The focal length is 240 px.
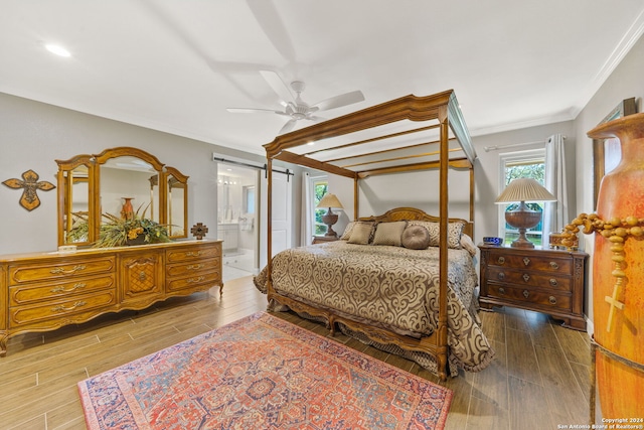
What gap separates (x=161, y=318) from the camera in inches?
110

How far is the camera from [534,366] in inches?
74.0

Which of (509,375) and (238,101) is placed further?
(238,101)

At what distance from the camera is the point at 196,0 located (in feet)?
4.76

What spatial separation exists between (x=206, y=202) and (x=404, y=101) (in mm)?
3489

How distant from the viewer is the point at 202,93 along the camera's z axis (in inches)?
101

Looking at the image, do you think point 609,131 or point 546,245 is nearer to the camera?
point 609,131

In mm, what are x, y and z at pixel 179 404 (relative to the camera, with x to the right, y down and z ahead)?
(-892, 1185, 1521)

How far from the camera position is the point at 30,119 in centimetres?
259

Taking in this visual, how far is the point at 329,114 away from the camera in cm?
303

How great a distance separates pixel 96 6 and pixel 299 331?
2.88 m

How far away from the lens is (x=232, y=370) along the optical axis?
72.8 inches

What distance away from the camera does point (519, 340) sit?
7.43 feet

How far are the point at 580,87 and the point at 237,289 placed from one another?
4834 millimetres

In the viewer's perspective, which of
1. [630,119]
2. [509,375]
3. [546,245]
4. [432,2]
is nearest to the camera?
[630,119]

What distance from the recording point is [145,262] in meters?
2.91

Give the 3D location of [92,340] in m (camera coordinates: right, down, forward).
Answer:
(-2.19, 1.20, 2.31)

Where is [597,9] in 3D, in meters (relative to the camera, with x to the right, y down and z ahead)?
(1.70, -1.27, 1.50)

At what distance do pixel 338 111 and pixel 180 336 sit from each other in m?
2.97

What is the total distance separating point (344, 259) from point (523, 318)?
217cm

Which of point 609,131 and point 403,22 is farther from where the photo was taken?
point 403,22

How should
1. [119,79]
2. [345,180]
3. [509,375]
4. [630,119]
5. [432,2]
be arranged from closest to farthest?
1. [630,119]
2. [432,2]
3. [509,375]
4. [119,79]
5. [345,180]

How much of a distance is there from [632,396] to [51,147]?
15.2 feet
